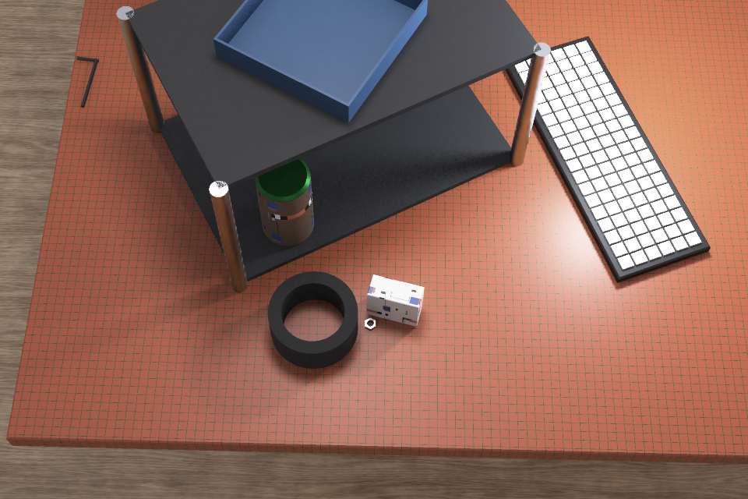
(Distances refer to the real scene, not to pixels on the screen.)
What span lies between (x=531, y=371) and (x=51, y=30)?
155.6cm

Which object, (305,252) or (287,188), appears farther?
(305,252)

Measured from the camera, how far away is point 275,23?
1295 millimetres

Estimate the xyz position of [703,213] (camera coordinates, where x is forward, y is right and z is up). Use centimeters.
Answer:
(146.3, 42.9, 4.7)

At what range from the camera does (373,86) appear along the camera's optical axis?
1.25 metres

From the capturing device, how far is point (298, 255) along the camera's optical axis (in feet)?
4.65

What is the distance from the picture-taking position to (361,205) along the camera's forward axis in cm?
145.3

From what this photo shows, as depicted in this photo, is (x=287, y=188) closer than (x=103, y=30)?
Yes

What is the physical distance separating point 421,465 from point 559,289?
28.12 inches

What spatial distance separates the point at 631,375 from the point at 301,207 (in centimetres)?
44.7

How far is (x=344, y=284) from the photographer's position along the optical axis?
135.6 centimetres

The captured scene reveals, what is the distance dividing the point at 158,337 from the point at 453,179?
0.43m

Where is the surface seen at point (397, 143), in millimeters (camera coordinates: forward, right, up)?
(1497, 32, 142)

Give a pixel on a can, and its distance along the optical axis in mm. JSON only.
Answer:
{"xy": [286, 203], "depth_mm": 1324}

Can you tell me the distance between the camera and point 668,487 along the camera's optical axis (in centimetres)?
200.8

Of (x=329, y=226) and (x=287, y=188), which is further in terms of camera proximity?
(x=329, y=226)

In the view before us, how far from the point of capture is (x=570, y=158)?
1481 mm

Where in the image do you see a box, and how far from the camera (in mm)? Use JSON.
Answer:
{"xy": [394, 300], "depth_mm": 1338}

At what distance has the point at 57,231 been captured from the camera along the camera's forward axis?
4.724 ft
